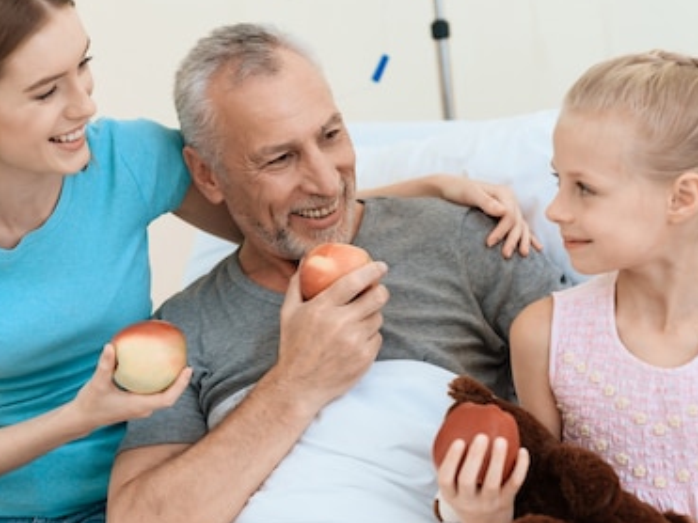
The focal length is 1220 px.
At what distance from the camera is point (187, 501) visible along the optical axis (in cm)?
137

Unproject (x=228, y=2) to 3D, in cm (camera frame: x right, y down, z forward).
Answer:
(-25, -53, 249)

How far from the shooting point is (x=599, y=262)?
1.18 metres

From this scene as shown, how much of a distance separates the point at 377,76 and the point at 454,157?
0.54 meters

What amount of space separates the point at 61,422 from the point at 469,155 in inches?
27.9

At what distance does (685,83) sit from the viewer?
1156 millimetres

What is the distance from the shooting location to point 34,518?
5.15 feet

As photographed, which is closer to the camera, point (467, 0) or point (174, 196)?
point (174, 196)

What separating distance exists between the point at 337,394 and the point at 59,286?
0.39 meters

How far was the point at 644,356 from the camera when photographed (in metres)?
1.22

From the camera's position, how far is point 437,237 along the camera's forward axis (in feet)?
5.08

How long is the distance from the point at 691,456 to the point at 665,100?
0.34 metres

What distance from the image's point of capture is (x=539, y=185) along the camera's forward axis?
5.49 feet

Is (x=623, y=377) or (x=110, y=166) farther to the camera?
(x=110, y=166)

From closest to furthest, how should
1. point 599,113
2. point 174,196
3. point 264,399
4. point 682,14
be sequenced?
point 599,113, point 264,399, point 174,196, point 682,14

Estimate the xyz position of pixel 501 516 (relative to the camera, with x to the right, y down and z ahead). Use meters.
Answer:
(0.14, 0.24, 1.17)

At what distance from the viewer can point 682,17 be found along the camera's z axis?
7.04 ft

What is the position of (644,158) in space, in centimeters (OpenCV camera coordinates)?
(27, -9, 114)

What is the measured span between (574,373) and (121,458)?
22.6 inches

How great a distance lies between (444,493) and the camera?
3.81 ft

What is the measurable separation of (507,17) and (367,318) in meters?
1.06

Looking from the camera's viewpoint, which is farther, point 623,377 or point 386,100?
point 386,100

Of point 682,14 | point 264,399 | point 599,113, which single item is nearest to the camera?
point 599,113
